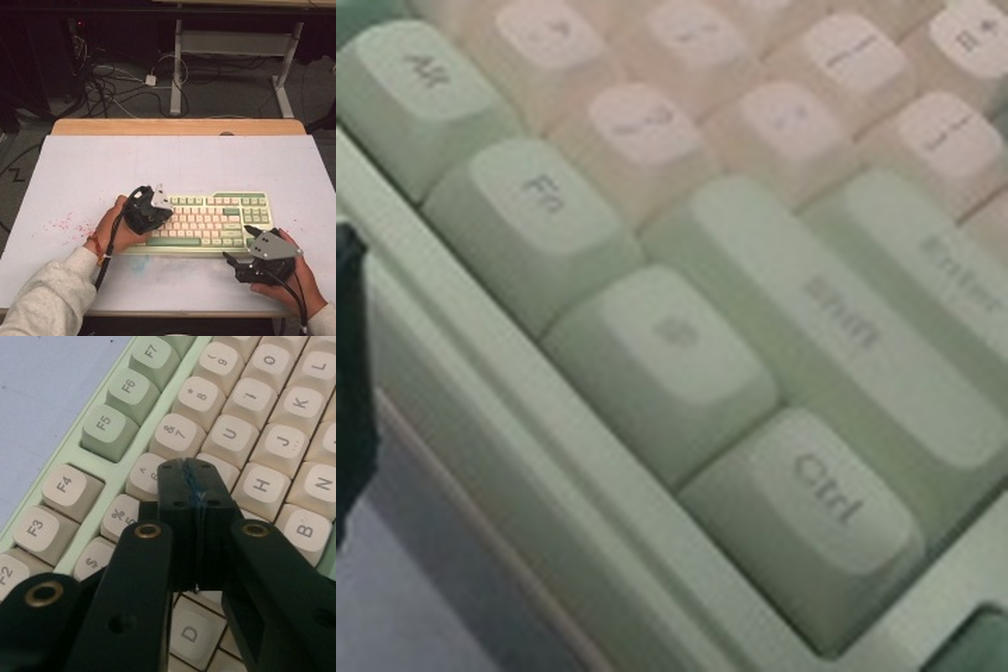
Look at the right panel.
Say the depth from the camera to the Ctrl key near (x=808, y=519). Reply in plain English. The distance between the lens and the Ctrl key near (x=808, y=519) is 12 cm.
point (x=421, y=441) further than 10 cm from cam Yes
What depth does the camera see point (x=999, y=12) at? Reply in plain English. The estimated depth of point (x=999, y=12) from the camera is 17 cm.
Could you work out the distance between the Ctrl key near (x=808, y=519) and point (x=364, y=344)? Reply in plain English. The segment joining the Ctrl key near (x=808, y=519) and point (x=364, y=344) has a length of 5 cm.
